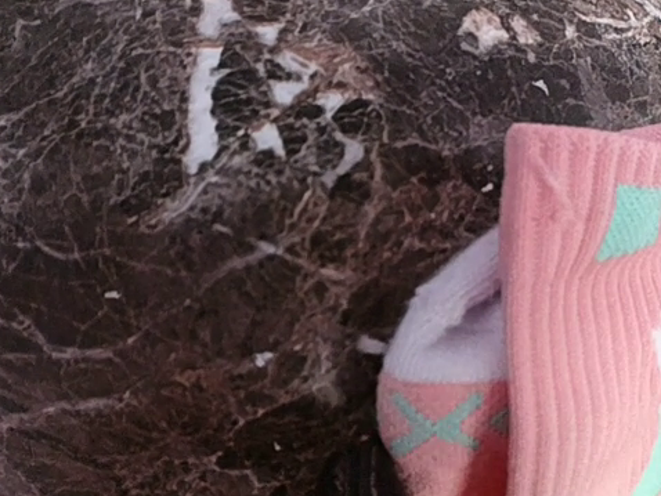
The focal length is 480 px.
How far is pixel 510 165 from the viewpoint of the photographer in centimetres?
7.0

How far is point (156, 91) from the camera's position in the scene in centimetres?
8.5

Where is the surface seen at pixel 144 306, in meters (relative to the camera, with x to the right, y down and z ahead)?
(-0.035, 0.011, 0.086)

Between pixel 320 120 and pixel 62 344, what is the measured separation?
0.069 metres

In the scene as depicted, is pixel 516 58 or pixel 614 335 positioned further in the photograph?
pixel 516 58

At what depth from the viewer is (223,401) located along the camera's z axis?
91 mm

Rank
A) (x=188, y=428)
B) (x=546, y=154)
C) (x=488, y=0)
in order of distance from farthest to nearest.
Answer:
(x=488, y=0) > (x=188, y=428) > (x=546, y=154)

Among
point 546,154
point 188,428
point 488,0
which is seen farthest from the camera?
point 488,0

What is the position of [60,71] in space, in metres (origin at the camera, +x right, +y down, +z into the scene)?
(-0.054, -0.034, 0.079)

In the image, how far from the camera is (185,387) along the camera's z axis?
0.290 feet

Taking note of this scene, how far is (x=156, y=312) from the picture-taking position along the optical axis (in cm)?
8.7

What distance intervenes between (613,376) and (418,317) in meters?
0.041

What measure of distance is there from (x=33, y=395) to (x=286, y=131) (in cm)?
7.4

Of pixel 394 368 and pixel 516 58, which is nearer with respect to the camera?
pixel 394 368

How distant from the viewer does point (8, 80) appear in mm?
76

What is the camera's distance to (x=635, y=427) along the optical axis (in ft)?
0.279

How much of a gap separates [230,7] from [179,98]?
0.023m

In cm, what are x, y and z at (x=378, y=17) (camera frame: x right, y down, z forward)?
(1.1, -5.3, 9.9)

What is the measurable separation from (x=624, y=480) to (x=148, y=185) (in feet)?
0.412

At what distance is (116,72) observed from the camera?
0.083 metres

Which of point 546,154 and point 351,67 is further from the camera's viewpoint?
point 351,67

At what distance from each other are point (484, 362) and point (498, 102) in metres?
0.067

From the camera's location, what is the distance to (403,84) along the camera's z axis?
10.2 cm
